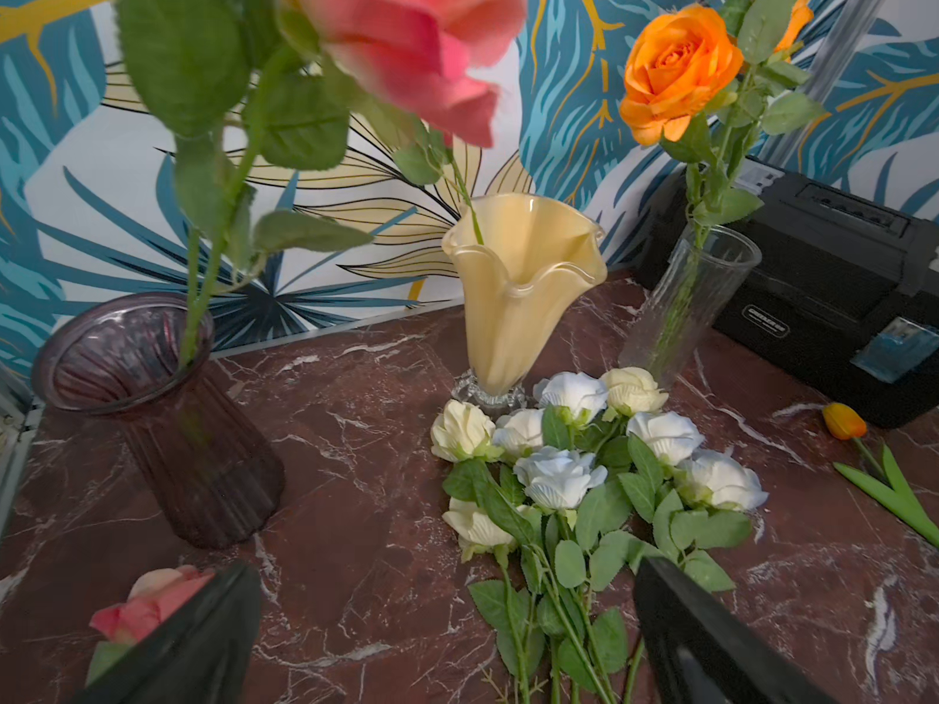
> In a list sorted by decreasing x-coordinate, would an object exactly at the image centre come before or after the purple vase?
Before
> Suppose a camera move to centre the purple vase is too large. Which side of centre will the purple vase end up on, right or left?
Right
> If you slide a card upward over the picture from the bottom, which of the pink flower at 164,590 or the purple vase disappears sooner?
The pink flower
